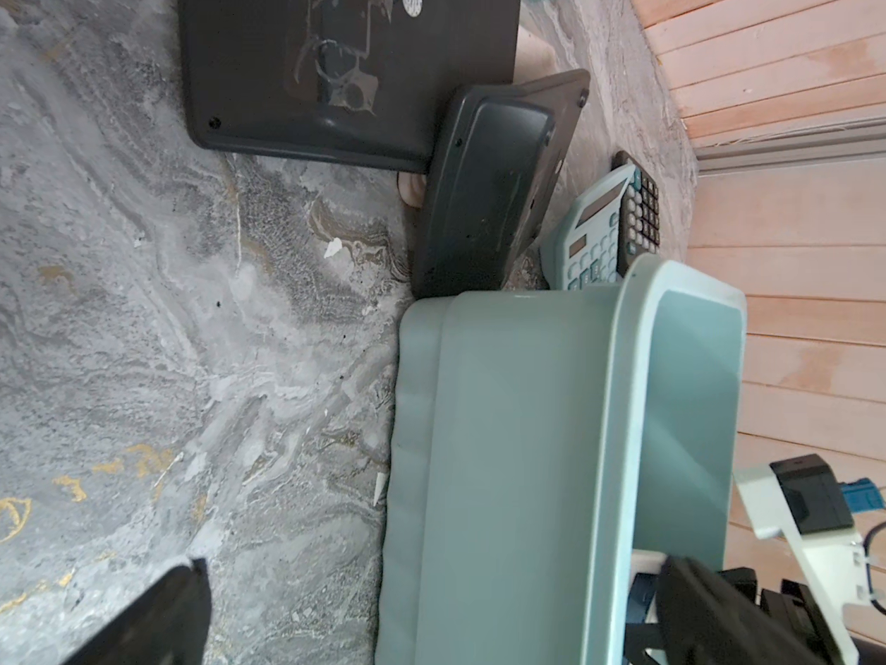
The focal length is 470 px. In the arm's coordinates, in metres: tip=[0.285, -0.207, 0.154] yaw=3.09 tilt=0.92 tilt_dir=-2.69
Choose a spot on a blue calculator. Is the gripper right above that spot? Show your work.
Blue calculator: at (607, 230)
Spot straight below the gripper: (165, 430)
Error right in the image ≈ 0.361 m
Error up in the image ≈ 0.091 m
Image right, in the arm's axes = (cos(yaw), sin(yaw)) = (cos(3.09), sin(3.09)) = (-0.999, 0.052)
Image up, in the arm's axes = (-sin(yaw), cos(yaw)) = (-0.052, -0.999)
Move = error right × image right + error up × image up = 0.361 × (-0.999, 0.052) + 0.091 × (-0.052, -0.999) = (-0.365, -0.072) m
Target = tip + move = (0.285, -0.207) + (-0.365, -0.072) = (-0.080, -0.279) m
Distance to move = √((-0.365)² + (-0.072)²) = 0.372 m
Lined up (within 0.02 m)? 0.372 ≥ 0.02, so no
